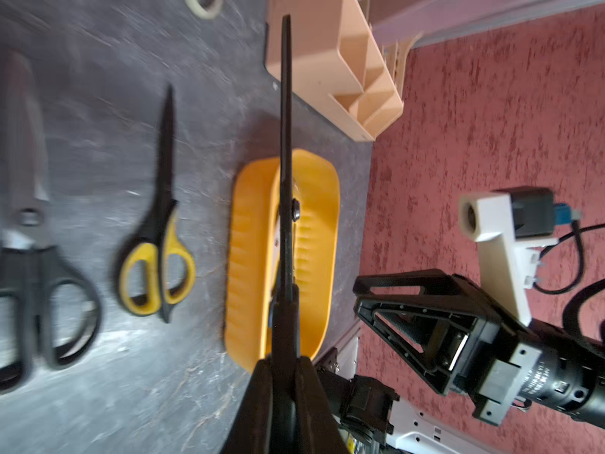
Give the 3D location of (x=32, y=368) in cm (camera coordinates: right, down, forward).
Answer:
(-15.8, 7.7, 13.7)

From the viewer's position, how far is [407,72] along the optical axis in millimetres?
720

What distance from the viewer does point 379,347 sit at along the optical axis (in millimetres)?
784

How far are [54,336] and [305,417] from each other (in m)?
0.178

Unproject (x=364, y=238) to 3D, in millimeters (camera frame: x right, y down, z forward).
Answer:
(184, 34, 788)

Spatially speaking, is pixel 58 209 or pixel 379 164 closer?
pixel 58 209

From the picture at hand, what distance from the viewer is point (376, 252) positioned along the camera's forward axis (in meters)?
0.775

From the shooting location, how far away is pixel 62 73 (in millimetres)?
139

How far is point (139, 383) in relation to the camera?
0.202m

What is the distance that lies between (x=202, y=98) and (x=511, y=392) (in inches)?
12.19

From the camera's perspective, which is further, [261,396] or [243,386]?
[243,386]

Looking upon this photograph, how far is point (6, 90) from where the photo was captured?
120 mm

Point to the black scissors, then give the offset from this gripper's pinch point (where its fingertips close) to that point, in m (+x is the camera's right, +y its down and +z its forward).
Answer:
[30, 280], offset (-0.144, -0.022, 0.034)

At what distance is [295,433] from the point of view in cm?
7.7

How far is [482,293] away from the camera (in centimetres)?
21.3

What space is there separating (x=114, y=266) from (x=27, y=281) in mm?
49

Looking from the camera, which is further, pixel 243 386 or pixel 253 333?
pixel 243 386
